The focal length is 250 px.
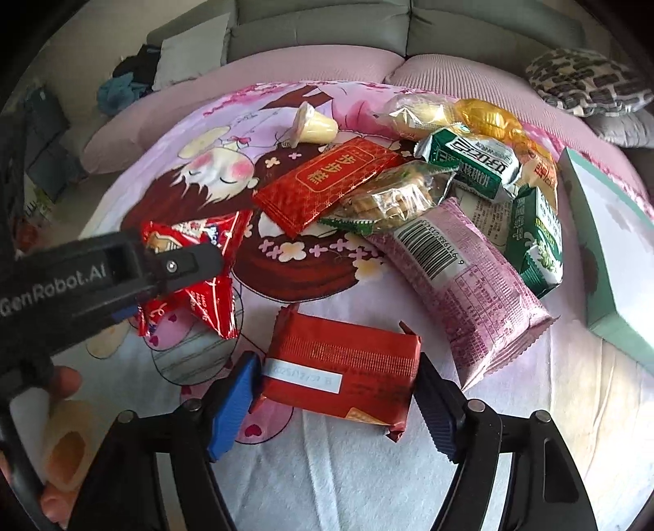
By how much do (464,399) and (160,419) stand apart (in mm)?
109

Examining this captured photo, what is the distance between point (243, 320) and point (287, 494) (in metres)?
0.098

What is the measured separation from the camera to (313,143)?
211 mm

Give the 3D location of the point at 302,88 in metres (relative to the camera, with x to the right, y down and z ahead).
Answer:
(-0.044, -0.304, 0.290)

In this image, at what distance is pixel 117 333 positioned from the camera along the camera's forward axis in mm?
132

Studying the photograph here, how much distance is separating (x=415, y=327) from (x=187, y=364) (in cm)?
12.9

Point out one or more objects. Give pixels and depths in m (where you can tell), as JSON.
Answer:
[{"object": "red packet", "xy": [323, 184], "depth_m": 0.168}, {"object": "jelly cup", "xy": [315, 127], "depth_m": 0.185}, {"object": "pink packet", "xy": [462, 278], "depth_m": 0.101}, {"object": "flat red wafer pack", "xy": [343, 368], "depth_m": 0.096}, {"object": "teal box", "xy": [605, 245]}]

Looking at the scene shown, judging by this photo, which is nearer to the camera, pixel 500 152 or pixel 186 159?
pixel 500 152

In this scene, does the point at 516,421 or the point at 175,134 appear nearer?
the point at 516,421

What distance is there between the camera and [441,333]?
12.0 cm

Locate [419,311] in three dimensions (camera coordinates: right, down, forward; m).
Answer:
(0.047, 0.012, 0.127)

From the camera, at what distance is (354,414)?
0.293 ft

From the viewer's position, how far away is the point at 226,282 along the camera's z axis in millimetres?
119

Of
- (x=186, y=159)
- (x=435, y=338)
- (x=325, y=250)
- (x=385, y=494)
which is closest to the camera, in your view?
(x=385, y=494)

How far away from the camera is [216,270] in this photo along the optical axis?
10.8 cm

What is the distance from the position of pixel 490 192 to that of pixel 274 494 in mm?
209

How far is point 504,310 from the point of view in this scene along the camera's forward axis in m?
0.090

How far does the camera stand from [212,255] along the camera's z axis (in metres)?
0.106
